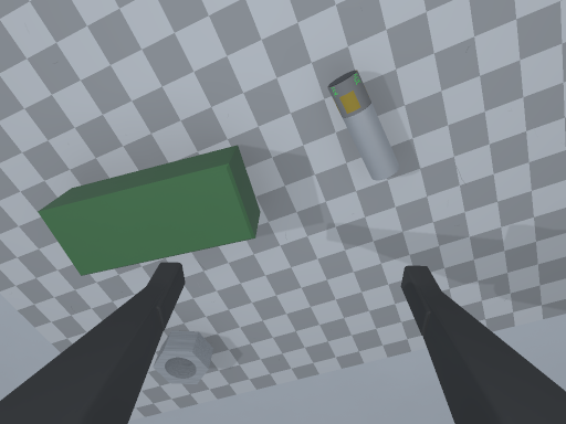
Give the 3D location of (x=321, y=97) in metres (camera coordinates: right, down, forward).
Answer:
(0.018, -0.053, 0.158)

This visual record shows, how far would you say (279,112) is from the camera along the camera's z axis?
162 mm

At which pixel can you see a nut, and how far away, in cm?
[187,349], 21.9 cm

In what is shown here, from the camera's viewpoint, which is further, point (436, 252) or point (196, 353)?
point (196, 353)

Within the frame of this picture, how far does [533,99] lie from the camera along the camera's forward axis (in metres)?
0.156

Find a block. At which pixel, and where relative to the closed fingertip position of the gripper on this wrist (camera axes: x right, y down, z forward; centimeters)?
(156,212), offset (-6.2, -2.5, 2.1)

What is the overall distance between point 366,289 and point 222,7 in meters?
0.170

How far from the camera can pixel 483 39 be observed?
0.146 meters

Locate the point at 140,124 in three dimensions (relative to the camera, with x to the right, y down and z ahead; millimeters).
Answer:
(-70, -43, 167)

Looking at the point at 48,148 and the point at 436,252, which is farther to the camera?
the point at 436,252

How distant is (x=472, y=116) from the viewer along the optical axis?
0.161m

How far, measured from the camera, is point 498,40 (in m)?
0.146

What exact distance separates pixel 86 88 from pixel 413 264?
0.196 m

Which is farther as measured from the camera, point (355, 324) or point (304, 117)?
point (355, 324)

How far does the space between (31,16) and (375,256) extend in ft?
0.668

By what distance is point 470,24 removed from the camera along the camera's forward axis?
14.3 centimetres

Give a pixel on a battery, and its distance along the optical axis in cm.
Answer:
(364, 125), 15.0 cm

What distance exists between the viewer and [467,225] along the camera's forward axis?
18.8 centimetres

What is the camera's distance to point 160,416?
11.01 inches

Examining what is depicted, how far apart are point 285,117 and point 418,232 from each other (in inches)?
3.86
